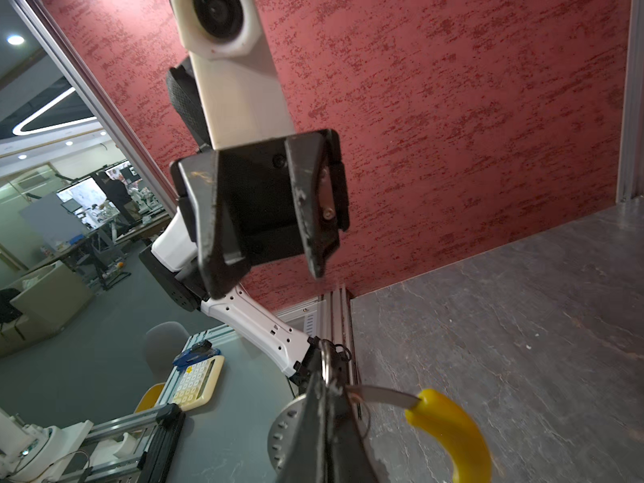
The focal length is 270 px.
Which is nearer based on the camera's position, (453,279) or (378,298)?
(453,279)

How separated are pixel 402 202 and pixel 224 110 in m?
0.584

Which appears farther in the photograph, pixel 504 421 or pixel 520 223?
pixel 520 223

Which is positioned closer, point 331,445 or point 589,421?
point 331,445

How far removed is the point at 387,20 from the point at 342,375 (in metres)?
0.665

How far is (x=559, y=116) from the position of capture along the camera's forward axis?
1.898ft

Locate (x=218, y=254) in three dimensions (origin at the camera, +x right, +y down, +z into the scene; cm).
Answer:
(-3.7, 0.4, 9.8)

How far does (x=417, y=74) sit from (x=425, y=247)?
396 millimetres

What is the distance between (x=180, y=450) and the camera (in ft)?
2.027

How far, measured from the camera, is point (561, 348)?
454 millimetres

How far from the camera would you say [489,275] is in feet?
2.047

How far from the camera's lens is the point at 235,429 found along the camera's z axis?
0.598 m

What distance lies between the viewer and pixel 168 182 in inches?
26.13

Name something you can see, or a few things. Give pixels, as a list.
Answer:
- silvery yellow-sleeved keyring [452, 431]

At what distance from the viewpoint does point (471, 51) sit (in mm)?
523

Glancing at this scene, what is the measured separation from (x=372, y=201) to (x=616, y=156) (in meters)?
0.560

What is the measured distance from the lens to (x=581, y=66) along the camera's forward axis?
533 millimetres

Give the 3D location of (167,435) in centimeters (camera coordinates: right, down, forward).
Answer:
(-35.9, 42.2, 64.0)
